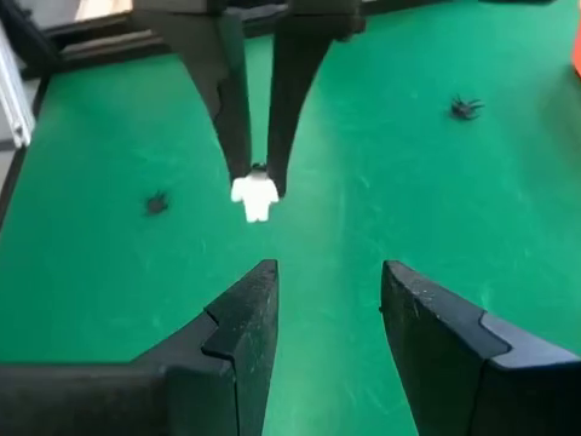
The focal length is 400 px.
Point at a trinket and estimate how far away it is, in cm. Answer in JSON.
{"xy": [257, 196], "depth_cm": 15.8}
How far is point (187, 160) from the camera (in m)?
0.396
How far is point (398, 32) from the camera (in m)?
0.430
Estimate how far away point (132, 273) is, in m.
0.348
